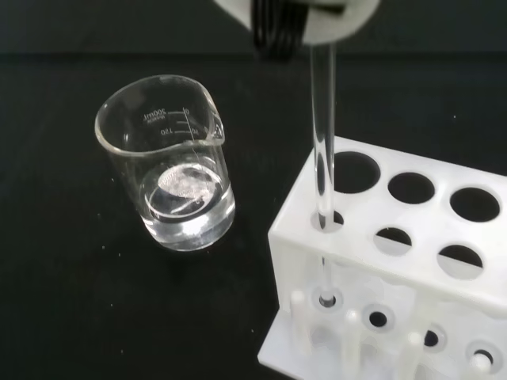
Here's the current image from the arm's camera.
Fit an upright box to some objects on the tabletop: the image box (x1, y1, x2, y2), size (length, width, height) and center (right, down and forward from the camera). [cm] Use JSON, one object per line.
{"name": "clear glass beaker", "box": [95, 75, 235, 251], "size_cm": [6.6, 6.5, 10.0], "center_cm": [-5.0, -1.3, 31.1]}

